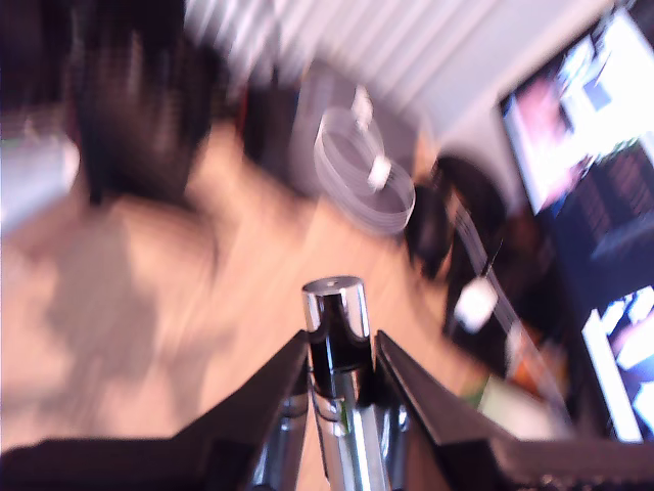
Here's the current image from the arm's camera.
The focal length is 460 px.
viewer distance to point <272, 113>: 0.239 metres
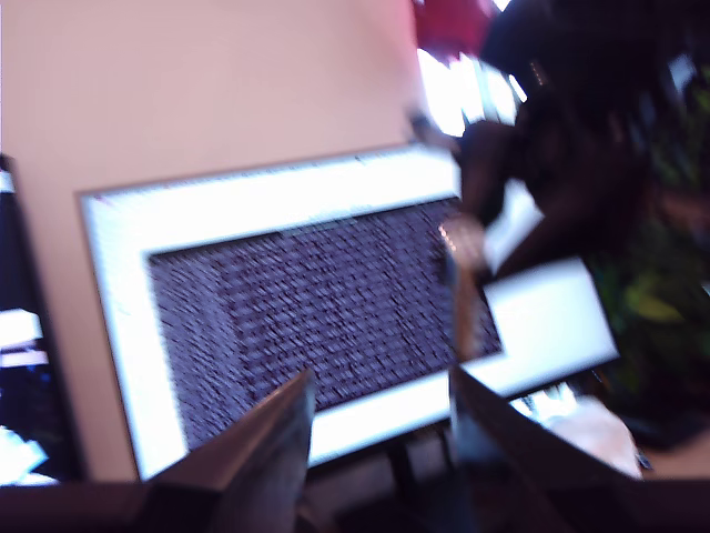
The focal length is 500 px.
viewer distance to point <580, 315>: 0.625 metres
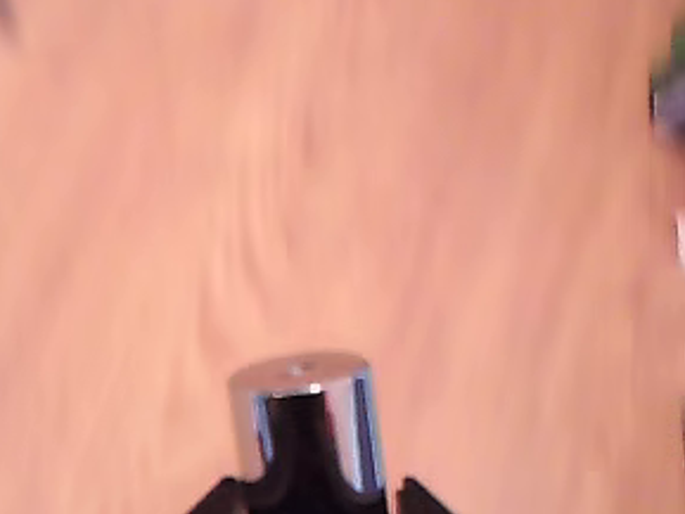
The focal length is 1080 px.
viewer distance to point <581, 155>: 0.507 metres
